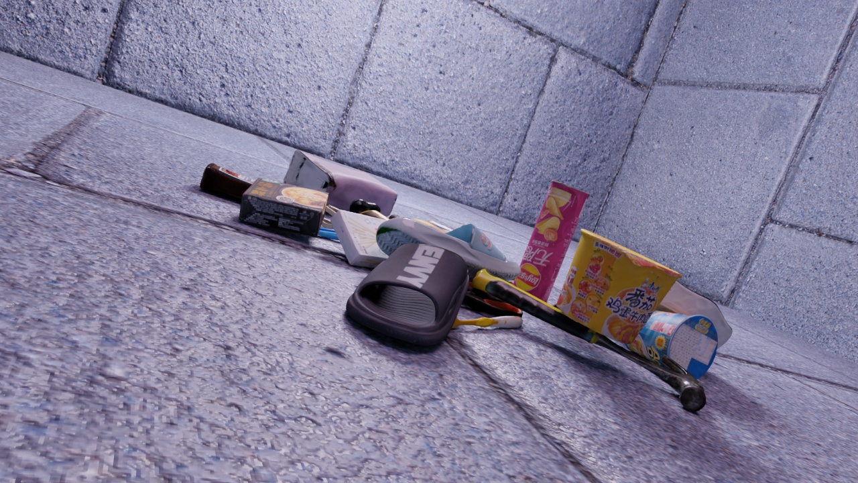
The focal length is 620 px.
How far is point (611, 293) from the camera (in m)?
0.747
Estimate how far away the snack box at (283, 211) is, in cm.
92.4
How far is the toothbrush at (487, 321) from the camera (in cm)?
77.0
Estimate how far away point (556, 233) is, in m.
1.027
